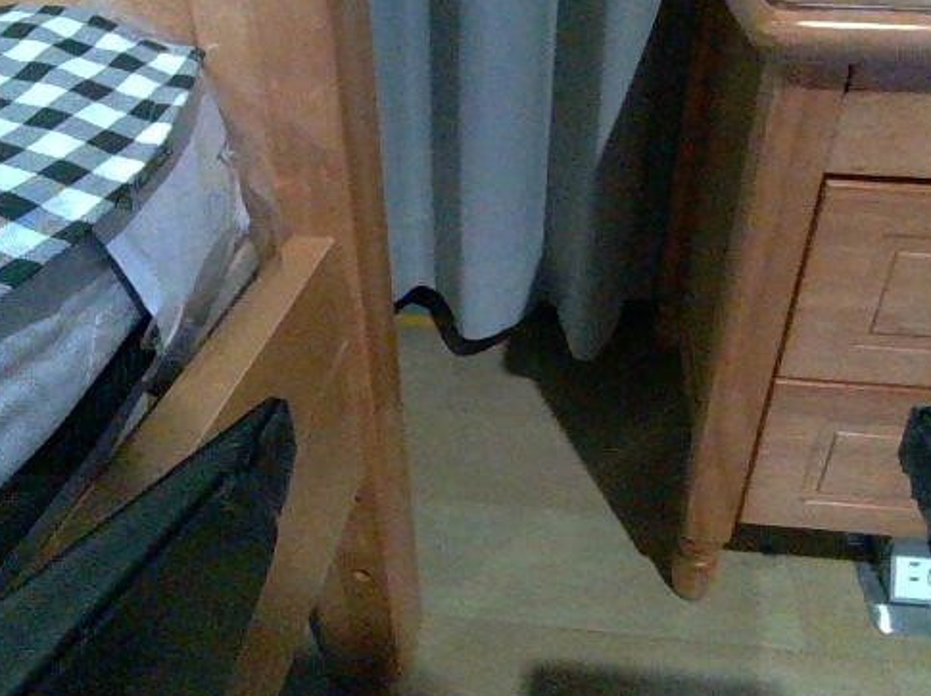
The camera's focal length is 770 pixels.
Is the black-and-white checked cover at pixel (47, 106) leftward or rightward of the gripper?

left

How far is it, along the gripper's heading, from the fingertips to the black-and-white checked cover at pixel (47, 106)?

about 17.5 cm

